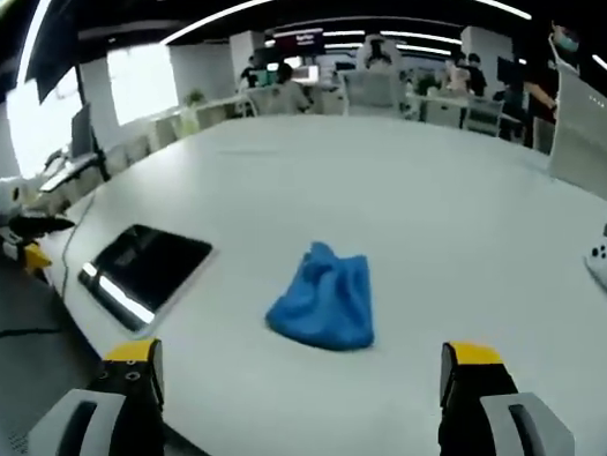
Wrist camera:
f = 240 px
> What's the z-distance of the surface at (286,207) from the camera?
383 millimetres.
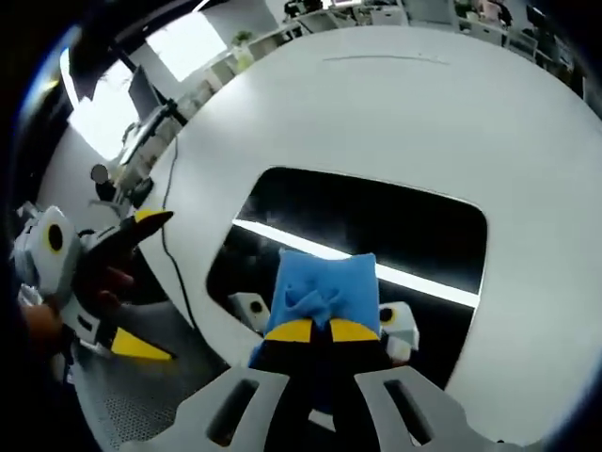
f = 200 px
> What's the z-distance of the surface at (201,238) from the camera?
222 millimetres.
